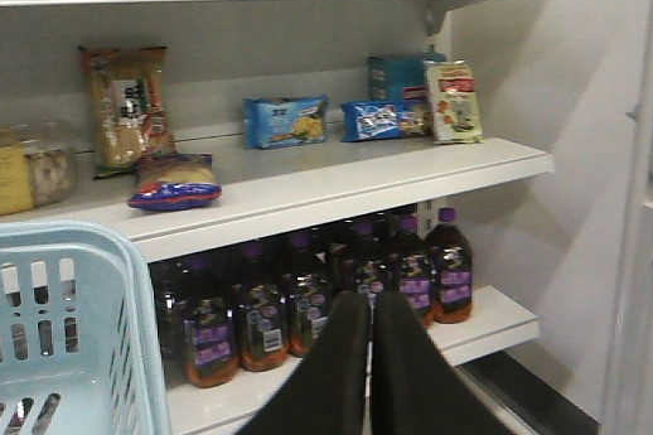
Along the tool's pointing axis, how far past the tip is the basket at (72, 429) (m)? Roughly is fine.
Answer:
about 0.24 m
The basket at (72, 429) - right of the hand or not? (Y/N)
Answer:
N
In the gripper frame, where vertically is the basket at (72, 429) compared with the gripper's line of pointing (m)? Roughly is fine.
Answer:
down: 0.23 m
